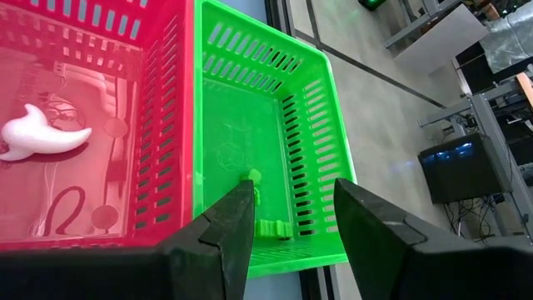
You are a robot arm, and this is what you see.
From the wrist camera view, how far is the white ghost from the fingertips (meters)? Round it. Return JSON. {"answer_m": 0.12}
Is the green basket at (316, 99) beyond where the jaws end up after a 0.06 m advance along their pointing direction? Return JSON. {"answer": true}
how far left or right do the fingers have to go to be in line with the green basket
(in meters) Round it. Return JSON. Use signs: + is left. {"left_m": -0.03}
